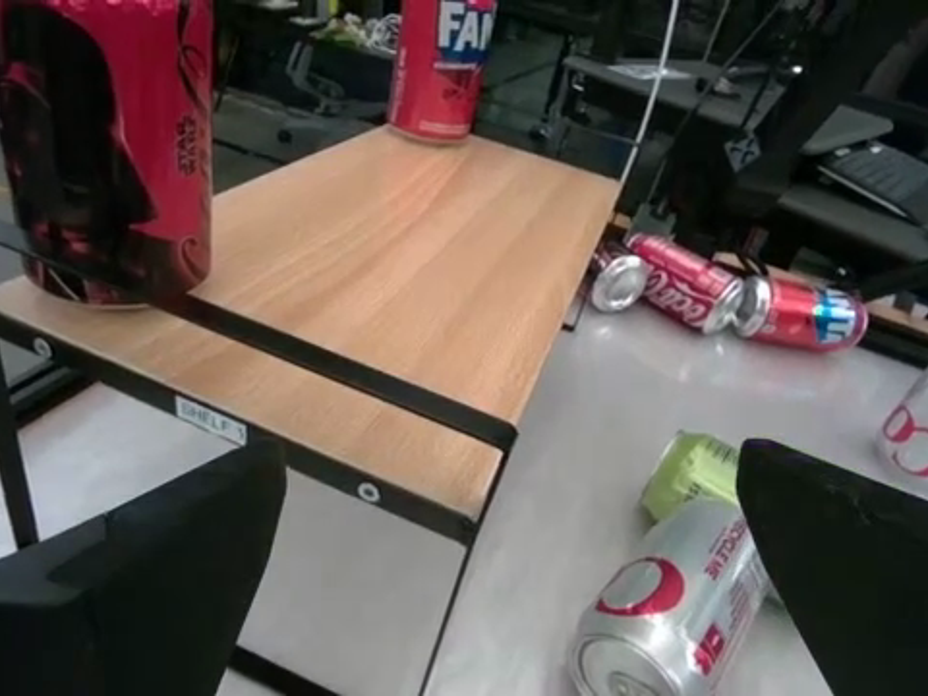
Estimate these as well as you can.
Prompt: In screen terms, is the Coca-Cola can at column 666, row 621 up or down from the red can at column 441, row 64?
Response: down

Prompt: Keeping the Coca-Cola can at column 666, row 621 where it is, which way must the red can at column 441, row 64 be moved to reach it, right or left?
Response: right

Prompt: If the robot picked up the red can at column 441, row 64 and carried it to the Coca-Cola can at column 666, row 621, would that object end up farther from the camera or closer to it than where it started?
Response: closer

